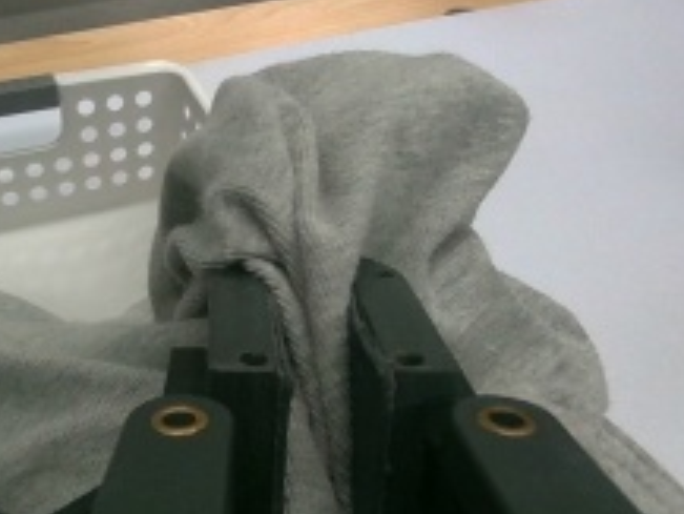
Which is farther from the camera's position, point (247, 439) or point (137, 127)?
point (137, 127)

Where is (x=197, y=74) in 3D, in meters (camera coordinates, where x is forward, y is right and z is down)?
(0.478, -0.104, -0.130)

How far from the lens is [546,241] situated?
427 millimetres

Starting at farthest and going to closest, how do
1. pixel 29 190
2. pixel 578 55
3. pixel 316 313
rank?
pixel 578 55
pixel 29 190
pixel 316 313

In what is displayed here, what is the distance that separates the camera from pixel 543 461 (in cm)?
6.7

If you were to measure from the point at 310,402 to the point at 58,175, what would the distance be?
29.0 centimetres

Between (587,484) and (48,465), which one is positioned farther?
(48,465)

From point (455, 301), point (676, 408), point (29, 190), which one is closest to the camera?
point (455, 301)

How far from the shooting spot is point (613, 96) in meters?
0.558

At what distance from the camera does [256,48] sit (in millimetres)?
545

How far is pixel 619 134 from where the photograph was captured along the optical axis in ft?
1.716

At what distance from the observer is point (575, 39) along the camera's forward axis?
0.613 meters

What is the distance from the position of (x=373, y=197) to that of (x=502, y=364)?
36 mm

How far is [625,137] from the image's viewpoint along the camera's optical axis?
0.522 m

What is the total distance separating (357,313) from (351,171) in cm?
2.5

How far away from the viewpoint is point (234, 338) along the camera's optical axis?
0.276ft

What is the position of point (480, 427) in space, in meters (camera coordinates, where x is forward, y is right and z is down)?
(0.072, 0.014, 0.017)

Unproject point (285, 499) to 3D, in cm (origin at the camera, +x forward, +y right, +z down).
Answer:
(8.7, -0.7, 3.1)

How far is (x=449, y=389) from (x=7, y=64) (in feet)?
1.639

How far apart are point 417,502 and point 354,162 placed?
0.172ft

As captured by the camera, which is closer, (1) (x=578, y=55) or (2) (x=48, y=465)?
(2) (x=48, y=465)

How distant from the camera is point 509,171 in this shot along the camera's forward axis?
0.467m
